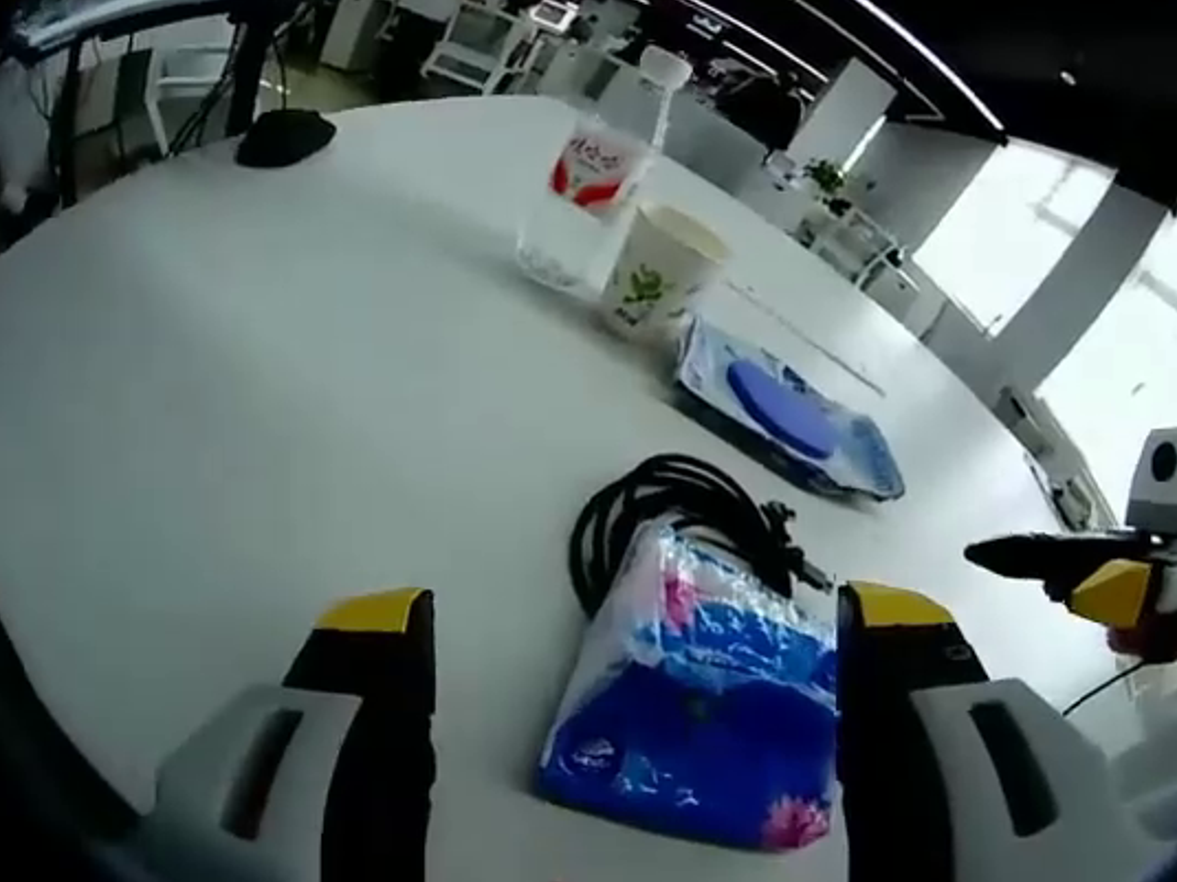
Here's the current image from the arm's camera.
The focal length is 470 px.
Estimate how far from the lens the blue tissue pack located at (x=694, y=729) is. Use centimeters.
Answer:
That's 11 centimeters.
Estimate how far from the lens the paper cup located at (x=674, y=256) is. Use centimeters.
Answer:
That's 27 centimeters.
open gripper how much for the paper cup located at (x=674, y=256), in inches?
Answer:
2 inches or so.
